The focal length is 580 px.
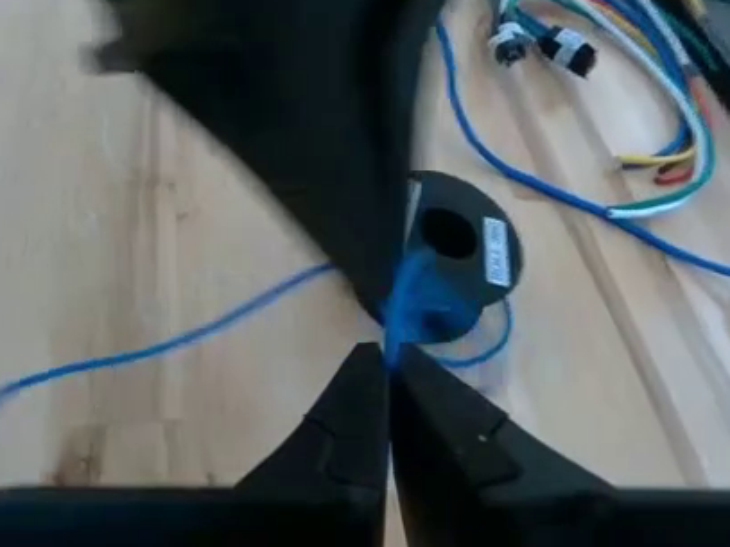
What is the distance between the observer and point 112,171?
239 mm

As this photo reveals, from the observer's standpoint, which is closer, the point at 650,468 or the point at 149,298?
the point at 149,298

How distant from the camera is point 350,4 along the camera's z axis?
0.101m

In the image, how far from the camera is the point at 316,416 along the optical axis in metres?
0.073

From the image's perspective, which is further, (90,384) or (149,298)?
(149,298)

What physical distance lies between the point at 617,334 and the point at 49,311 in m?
0.250

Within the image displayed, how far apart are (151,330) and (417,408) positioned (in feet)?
0.503

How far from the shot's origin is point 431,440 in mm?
75

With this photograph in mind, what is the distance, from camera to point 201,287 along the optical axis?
0.736 ft

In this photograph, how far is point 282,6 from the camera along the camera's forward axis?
9.3 centimetres

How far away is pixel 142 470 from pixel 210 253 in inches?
3.50

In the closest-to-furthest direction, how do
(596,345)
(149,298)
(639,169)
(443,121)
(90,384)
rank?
(90,384)
(149,298)
(596,345)
(443,121)
(639,169)

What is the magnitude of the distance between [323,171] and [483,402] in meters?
0.061

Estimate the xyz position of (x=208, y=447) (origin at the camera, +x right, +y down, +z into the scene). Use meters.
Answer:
(-0.053, 0.059, 0.193)

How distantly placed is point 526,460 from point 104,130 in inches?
9.54

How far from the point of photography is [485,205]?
0.252 metres

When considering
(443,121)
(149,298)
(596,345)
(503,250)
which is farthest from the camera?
(443,121)

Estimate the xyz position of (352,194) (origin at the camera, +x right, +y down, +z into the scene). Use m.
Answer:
(-0.003, -0.016, 0.120)

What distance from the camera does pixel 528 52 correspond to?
15.69 inches

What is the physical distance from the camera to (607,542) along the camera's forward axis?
0.037 meters

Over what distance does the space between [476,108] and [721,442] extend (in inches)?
8.39

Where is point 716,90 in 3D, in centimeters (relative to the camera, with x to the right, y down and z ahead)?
(26.7, -13.9, 45.1)

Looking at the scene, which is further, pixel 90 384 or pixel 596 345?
pixel 596 345
